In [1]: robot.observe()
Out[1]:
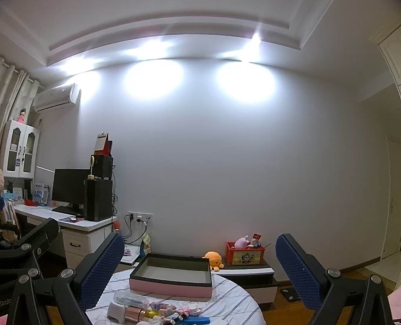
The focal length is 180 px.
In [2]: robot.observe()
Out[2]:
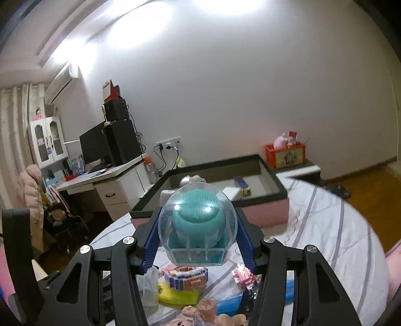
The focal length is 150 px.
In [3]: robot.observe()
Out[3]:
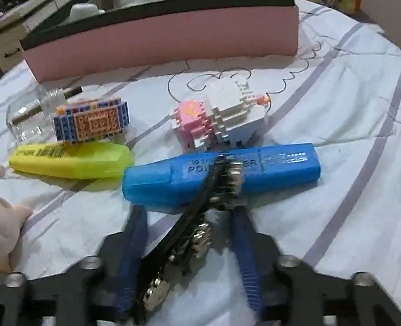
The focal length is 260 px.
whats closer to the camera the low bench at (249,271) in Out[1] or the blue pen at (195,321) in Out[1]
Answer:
The blue pen, by the look of it.
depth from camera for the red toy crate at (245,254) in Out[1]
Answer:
Around 1.4 m.
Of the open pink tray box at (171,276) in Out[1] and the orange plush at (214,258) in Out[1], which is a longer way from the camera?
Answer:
That's the orange plush.
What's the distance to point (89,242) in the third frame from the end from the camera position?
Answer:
The depth is 1.1 m.
